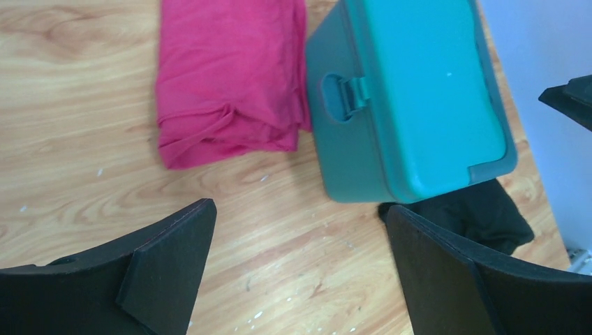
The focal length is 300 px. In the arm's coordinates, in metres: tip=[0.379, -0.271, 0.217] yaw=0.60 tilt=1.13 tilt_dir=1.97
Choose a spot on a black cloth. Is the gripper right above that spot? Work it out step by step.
Black cloth: pixel (475, 212)
Going straight down, the gripper lands at: (230, 222)
Error right in the picture ≈ 0.340 m
Error up in the picture ≈ 0.026 m
Picture right, in the arm's axes = (cos(yaw), sin(yaw)) = (cos(0.60), sin(0.60)) = (0.825, 0.565)
Picture up, in the arm's axes = (-sin(yaw), cos(yaw)) = (-0.565, 0.825)
Move = error right * picture right + error up * picture up = 0.340 * (0.825, 0.565) + 0.026 * (-0.565, 0.825) = (0.266, 0.214) m
Target = tip + move = (0.379, -0.271) + (0.266, 0.214) = (0.645, -0.057) m
Length of the move = sqrt(0.266^2 + 0.214^2) = 0.341 m
Lined up (within 0.02 m)? 0.341 >= 0.02, so no
